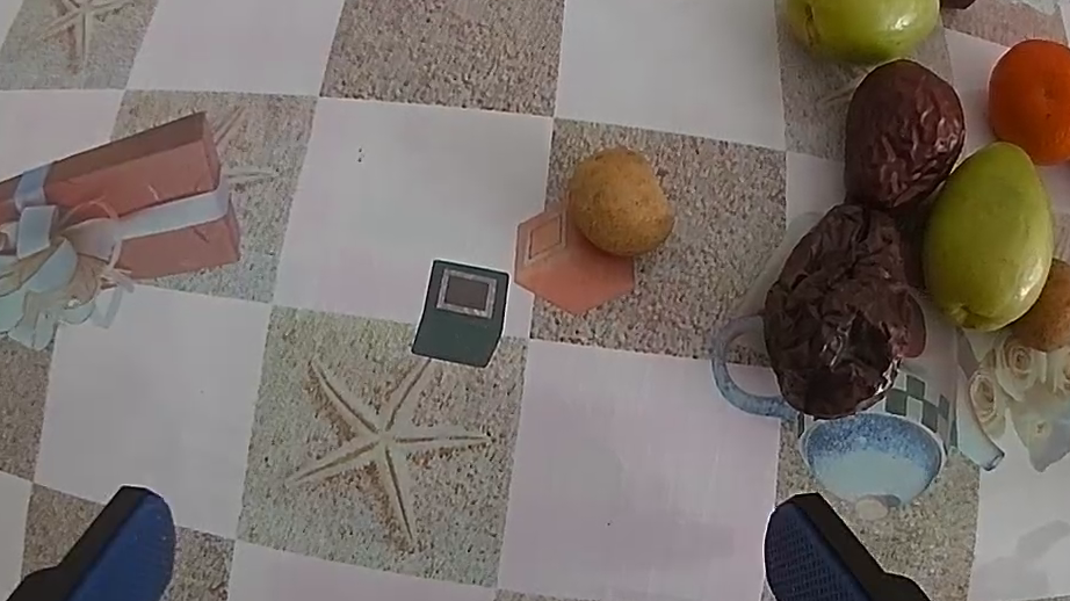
Query: Would sliding the small round brown fruit at 615,203 rightward in the image start closing the horizontal gap to the dark wrinkled date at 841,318?
Result: yes
Query: Which side should I shove the dark wrinkled date from, right or left, so it slides out of the frame across the more distant side edge?
Result: right
Query: Cropping slivers off the image's lower edge, which object is lost sooner, the small round brown fruit at 615,203 or the dark wrinkled date?
Result: the dark wrinkled date
